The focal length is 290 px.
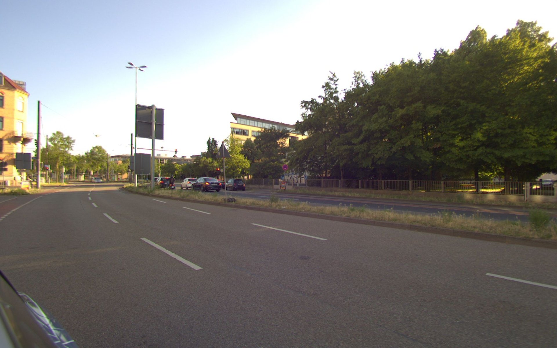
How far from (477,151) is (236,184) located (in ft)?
79.6

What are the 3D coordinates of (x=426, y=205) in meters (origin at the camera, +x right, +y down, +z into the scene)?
(8.59, 1.79, 16.33)

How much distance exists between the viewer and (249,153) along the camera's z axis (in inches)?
2416

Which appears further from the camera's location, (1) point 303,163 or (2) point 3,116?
(2) point 3,116

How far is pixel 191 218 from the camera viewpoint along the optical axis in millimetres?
10093

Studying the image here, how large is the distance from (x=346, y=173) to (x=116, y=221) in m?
28.7

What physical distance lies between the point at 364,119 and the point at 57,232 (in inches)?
996

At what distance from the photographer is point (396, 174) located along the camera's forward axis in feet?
108

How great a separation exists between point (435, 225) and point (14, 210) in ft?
56.9

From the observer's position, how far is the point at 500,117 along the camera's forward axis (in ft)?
62.5

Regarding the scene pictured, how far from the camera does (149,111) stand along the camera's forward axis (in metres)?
25.2

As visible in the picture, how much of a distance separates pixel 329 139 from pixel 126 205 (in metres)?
20.3

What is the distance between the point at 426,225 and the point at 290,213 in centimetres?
460

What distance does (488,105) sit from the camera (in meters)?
19.1

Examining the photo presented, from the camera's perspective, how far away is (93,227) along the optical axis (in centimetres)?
847

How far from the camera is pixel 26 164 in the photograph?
28370 mm

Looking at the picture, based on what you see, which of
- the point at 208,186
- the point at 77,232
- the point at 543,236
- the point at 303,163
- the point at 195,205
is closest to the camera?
the point at 543,236

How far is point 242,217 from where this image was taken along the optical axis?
10.1 metres

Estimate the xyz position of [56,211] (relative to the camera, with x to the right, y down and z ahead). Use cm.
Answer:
(-958, 165, 1271)

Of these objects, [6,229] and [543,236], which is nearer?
[543,236]

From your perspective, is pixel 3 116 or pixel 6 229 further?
pixel 3 116

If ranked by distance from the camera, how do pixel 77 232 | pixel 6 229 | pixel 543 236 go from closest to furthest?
pixel 543 236 → pixel 77 232 → pixel 6 229

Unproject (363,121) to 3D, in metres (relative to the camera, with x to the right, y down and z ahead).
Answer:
(7.42, -4.10, 23.92)
